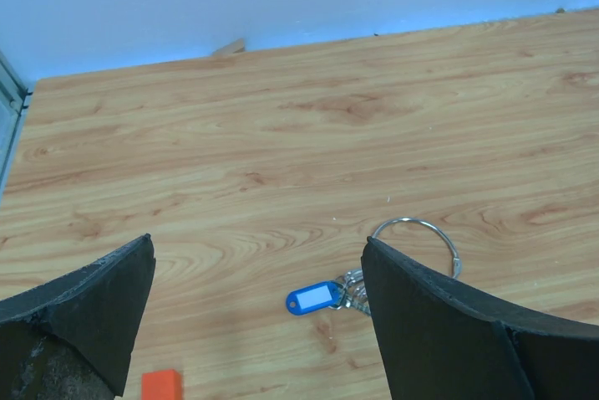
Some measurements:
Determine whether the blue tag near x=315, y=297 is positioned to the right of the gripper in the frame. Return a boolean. true
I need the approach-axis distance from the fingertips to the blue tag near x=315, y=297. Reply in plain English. For the fingertips to be even with the blue tag near x=315, y=297, the arm must advance 2 inches.
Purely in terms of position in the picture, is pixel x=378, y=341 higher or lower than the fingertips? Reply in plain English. In the picture, pixel x=378, y=341 appears lower than the fingertips.
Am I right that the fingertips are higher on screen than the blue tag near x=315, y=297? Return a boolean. True.
